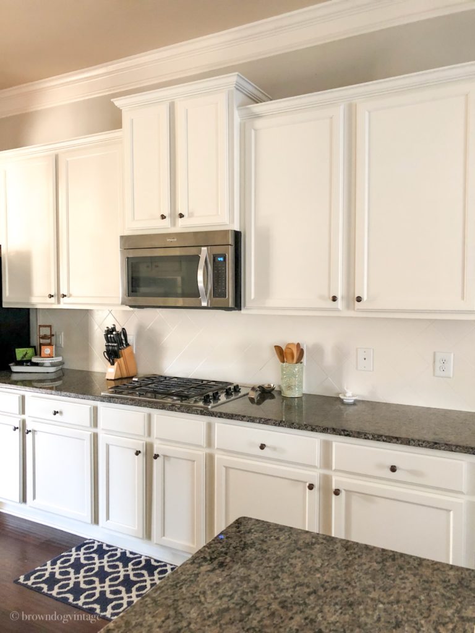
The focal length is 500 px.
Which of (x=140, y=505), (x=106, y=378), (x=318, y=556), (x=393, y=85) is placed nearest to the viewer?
(x=318, y=556)

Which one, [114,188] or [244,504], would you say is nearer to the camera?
[244,504]

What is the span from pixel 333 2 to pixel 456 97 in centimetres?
99

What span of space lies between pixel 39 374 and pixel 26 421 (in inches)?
16.7

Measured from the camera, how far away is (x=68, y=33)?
9.87ft

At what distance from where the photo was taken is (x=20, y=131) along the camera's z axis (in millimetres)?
3975

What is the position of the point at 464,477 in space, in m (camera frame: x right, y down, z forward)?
(0.87, 0.62, 1.93)

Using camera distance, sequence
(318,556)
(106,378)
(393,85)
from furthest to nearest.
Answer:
(106,378) → (393,85) → (318,556)

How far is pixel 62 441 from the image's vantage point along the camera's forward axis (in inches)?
116

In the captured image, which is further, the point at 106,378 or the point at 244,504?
the point at 106,378

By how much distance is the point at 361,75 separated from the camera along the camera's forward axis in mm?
2664

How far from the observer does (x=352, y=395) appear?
2.63 metres

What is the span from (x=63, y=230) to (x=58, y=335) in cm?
91

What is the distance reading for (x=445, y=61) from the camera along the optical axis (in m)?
2.45

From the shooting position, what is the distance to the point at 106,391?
288 centimetres

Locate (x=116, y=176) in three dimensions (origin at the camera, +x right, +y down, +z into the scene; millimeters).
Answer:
(-742, -860, 3076)

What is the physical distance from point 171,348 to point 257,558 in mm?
2333

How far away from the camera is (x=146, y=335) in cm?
341

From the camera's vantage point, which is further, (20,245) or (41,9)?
(20,245)

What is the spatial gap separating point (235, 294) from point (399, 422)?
101 cm

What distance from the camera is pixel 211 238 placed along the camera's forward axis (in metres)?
2.62

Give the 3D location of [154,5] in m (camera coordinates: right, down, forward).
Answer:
(-0.45, -1.67, 2.68)

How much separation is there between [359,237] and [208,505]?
1497 mm
